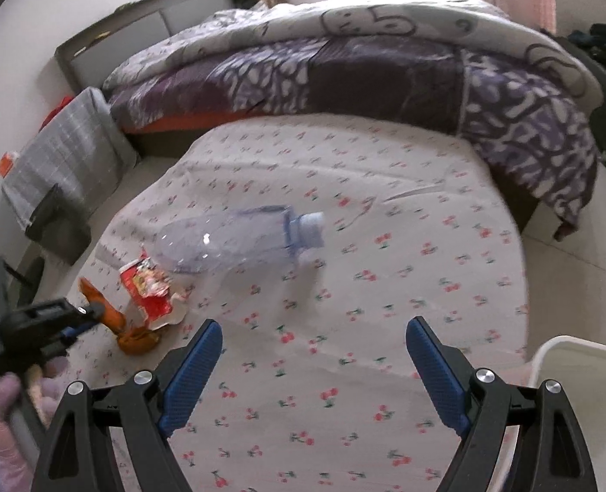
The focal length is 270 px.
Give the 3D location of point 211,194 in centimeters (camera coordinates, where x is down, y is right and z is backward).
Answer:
(-7.1, -12.7, -35.1)

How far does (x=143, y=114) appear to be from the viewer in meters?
0.779

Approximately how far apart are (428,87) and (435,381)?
402 mm

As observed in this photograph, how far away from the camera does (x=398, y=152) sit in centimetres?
31.1

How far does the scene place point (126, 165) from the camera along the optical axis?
1091 mm

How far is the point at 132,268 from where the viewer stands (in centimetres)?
26.0

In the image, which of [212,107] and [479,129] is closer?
[479,129]

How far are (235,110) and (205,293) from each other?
1.549 ft

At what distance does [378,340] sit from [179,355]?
6.33 inches

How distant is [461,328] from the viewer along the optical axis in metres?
0.182

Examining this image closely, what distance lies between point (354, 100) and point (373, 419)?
44.4 centimetres

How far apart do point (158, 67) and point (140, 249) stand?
0.975m

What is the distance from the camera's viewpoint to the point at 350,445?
15.7 cm

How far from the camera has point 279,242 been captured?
0.908ft

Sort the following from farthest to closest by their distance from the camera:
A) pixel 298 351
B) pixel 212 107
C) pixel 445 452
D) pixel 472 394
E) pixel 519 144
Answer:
1. pixel 212 107
2. pixel 519 144
3. pixel 298 351
4. pixel 445 452
5. pixel 472 394

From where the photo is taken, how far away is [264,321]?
23.2 centimetres

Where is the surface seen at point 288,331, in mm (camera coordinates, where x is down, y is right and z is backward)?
(74, -13, -222)

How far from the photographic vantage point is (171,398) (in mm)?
65

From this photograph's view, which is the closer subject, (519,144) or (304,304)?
(304,304)

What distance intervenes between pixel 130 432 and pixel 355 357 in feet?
0.588

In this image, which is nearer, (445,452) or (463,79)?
(445,452)

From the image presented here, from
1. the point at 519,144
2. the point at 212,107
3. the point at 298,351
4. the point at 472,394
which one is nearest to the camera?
the point at 472,394

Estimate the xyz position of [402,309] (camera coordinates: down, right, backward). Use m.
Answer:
(0.053, 0.083, -0.208)
